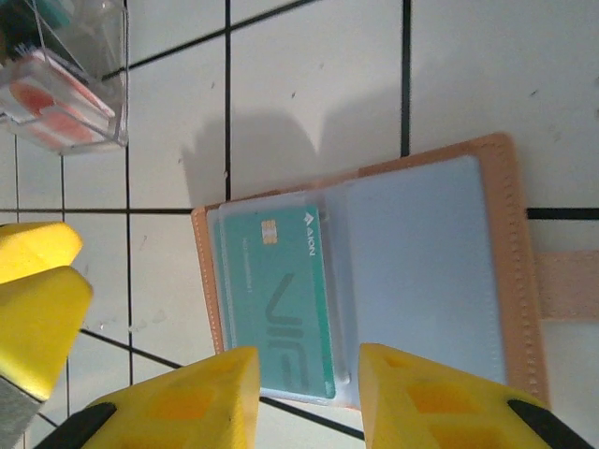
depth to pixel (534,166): 12.5 cm
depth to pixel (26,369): 11.0 cm
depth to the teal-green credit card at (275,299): 17.6 cm
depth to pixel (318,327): 16.4 cm
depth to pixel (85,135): 25.8 cm
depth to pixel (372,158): 15.7 cm
